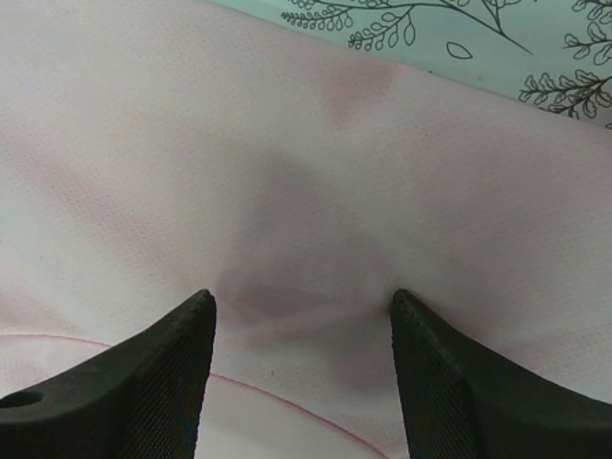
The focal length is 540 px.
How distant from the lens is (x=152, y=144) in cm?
15.4

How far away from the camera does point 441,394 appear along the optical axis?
0.301 ft

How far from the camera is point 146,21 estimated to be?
5.70 inches

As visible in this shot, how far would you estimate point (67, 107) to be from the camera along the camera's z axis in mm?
158

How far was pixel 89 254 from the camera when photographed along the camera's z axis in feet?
0.546

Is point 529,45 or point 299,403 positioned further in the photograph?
point 299,403

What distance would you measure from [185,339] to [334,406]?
69 mm

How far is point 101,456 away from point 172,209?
9.7 cm

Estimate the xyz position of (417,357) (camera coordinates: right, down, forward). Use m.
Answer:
(0.023, 0.027, 0.111)

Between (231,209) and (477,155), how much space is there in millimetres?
68

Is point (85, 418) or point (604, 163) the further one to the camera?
point (604, 163)

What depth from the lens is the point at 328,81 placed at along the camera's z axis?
0.448ft

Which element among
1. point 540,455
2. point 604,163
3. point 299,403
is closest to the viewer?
point 540,455

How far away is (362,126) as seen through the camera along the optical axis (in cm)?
13.5

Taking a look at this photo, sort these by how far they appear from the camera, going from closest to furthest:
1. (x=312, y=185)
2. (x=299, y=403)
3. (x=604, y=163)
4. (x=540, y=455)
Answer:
(x=540, y=455), (x=604, y=163), (x=312, y=185), (x=299, y=403)

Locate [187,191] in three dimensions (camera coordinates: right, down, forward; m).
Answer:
(-0.034, -0.011, 0.155)

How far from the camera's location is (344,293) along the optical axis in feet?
0.494

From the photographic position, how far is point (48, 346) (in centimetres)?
18.6

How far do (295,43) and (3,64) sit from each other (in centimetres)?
9.0

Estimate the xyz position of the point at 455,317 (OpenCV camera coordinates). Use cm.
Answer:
(4.0, 2.4, 14.5)

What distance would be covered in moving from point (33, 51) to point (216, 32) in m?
0.058

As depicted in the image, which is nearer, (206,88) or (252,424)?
(206,88)

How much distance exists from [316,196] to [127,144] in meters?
0.058
